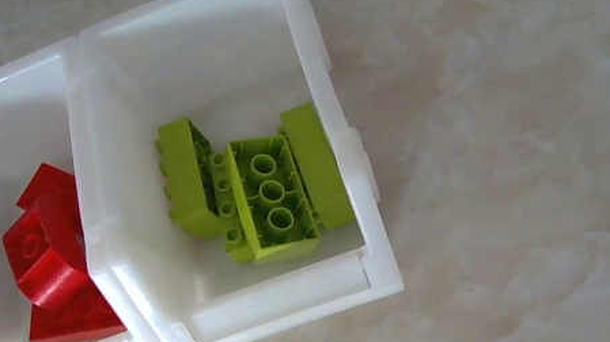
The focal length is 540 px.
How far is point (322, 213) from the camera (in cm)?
28.1
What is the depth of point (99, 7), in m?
0.405
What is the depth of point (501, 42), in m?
0.323
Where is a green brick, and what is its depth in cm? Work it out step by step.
Location: (300, 124)
Opposite edges: (293, 109), (341, 226)
Apparent span = sqrt((341 - 293)**2 + (226 - 109)**2) = 126 px
True span ~ 7.0 cm
Distance from the camera = focal length * true span / apparent span = 540 * 7.0 / 126 = 30.0 cm
